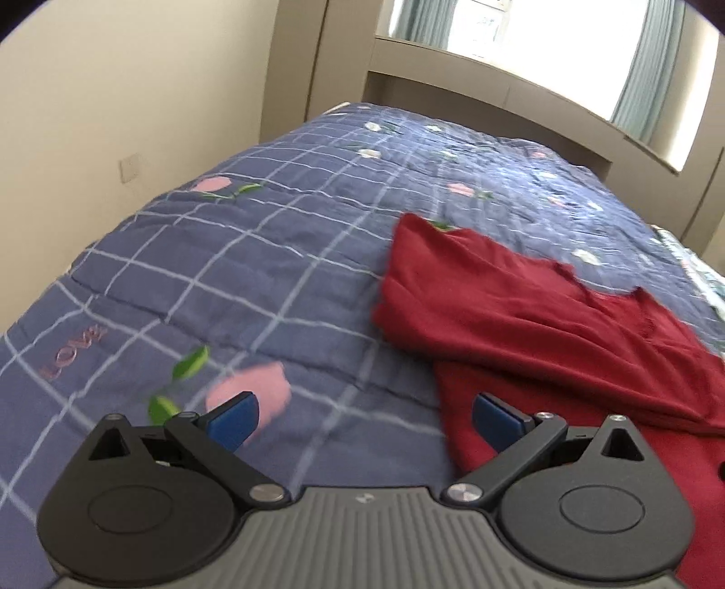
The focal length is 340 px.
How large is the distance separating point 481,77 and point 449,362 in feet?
5.463

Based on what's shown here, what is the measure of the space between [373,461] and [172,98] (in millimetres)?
1365

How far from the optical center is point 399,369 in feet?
0.660

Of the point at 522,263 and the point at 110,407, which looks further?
the point at 522,263

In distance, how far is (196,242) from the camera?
24.6 cm

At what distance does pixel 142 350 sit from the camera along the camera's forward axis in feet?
0.556

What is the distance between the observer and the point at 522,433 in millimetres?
96

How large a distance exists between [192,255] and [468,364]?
215 mm

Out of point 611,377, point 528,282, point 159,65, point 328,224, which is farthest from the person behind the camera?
point 159,65

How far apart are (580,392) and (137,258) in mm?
351

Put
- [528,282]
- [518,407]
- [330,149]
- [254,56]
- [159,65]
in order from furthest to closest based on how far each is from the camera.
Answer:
[254,56] → [159,65] → [330,149] → [528,282] → [518,407]

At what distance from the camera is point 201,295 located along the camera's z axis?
8.28 inches

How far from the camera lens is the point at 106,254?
22.3 centimetres

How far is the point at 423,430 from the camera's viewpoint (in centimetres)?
17.2

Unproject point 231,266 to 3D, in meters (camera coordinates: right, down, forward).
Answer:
(-0.101, -0.035, 0.236)

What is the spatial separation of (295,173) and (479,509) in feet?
1.360

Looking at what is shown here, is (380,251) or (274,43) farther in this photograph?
(274,43)

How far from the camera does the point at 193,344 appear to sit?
18.2cm

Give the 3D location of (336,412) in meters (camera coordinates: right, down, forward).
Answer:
(-0.016, 0.052, 0.171)

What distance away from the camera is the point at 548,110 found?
1.272 meters

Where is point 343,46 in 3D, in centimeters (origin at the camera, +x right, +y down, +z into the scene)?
(-11.6, -132.5, 128.8)

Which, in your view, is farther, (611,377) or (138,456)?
(611,377)

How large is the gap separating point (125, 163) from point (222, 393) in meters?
1.145
